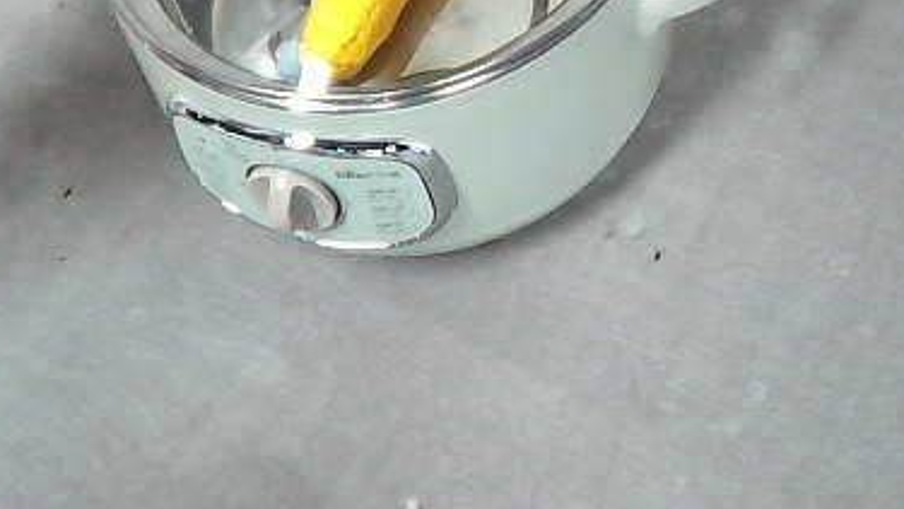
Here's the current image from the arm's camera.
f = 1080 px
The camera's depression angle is 63 deg.
